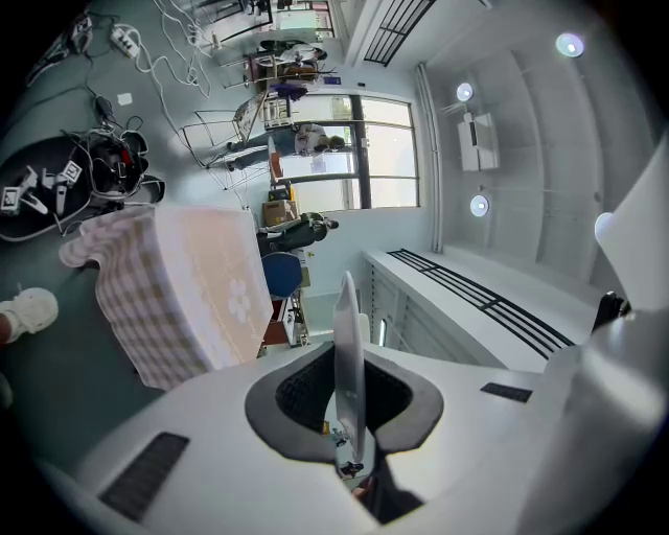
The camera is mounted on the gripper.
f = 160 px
Could you work out the distance between the table at (200, 283) and the spot at pixel (439, 140)? Tell me briefly.
I get 18.3 feet.
